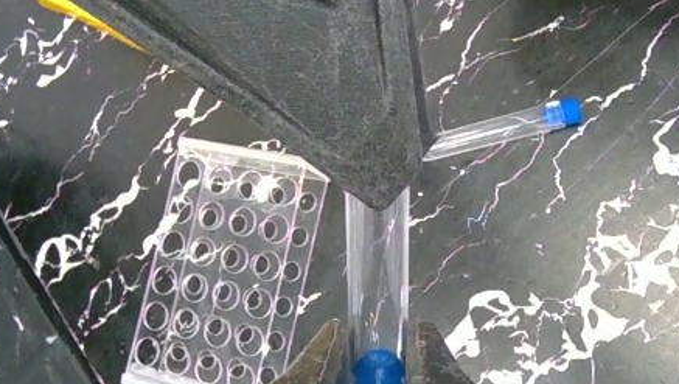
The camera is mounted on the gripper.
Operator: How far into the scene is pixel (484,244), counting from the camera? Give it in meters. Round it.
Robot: 0.33 meters
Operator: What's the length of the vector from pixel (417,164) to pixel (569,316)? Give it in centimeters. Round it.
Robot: 22 centimeters
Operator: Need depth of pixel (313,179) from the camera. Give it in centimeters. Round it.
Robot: 37 centimeters
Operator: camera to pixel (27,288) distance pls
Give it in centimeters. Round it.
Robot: 44 centimeters
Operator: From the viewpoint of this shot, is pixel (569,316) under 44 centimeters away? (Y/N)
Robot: Y
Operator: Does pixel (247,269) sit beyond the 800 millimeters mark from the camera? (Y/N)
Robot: N
